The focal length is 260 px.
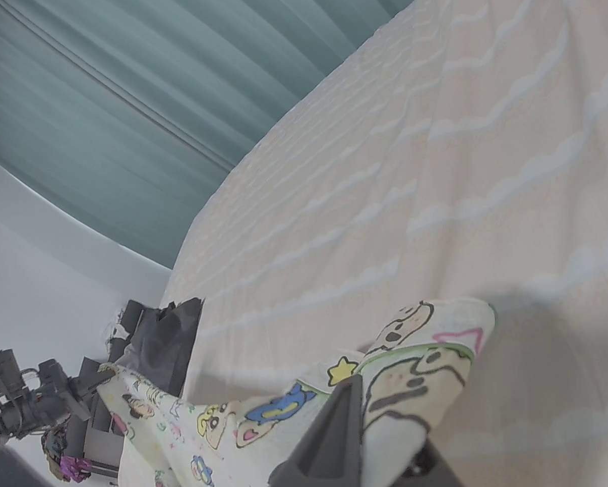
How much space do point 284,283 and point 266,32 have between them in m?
1.231

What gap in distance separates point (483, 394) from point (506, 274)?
0.234 ft

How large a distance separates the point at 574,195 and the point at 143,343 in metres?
0.737

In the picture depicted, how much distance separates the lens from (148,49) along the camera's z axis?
1089 millimetres

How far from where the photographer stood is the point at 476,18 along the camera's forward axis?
193 millimetres

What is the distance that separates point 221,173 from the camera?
66.60 inches

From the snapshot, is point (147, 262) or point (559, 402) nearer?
point (559, 402)

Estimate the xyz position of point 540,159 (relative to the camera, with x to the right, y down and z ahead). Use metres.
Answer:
(0.154, -0.057, 0.124)

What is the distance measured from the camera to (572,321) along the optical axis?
0.084m

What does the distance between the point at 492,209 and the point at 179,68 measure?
61.85 inches

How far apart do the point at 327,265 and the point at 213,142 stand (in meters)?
1.504

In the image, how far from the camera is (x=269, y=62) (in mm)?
1130

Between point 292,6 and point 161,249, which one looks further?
point 161,249

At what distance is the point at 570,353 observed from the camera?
79 mm

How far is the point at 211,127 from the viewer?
56.77 inches

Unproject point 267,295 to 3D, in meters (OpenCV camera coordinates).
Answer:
(-0.051, 0.072, 0.361)

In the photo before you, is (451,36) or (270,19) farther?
(270,19)

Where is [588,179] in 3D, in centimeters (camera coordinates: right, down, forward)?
(15.8, -3.7, 9.1)

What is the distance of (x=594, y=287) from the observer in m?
0.078

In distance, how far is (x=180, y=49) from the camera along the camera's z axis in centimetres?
109.8

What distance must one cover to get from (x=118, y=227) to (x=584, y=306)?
9.386 ft

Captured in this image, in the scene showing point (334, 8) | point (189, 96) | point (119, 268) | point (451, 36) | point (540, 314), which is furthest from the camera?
point (119, 268)

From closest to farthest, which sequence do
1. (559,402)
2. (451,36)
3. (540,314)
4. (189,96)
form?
1. (559,402)
2. (540,314)
3. (451,36)
4. (189,96)
